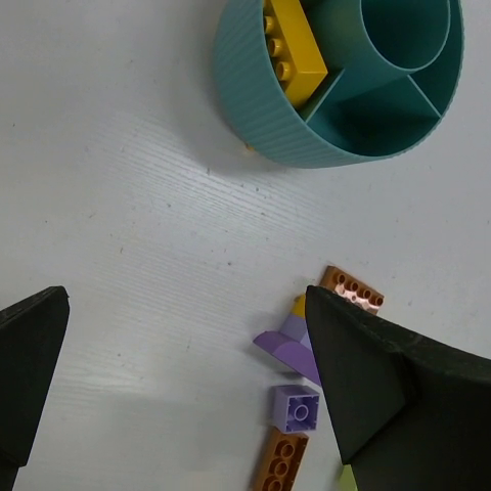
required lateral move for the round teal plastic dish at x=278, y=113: right
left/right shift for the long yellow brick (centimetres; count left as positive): -5.7
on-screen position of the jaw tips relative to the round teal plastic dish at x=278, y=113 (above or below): below
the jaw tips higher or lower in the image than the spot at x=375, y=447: higher
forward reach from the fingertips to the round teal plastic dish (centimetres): 12.3
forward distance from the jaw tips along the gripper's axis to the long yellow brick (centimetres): 13.4
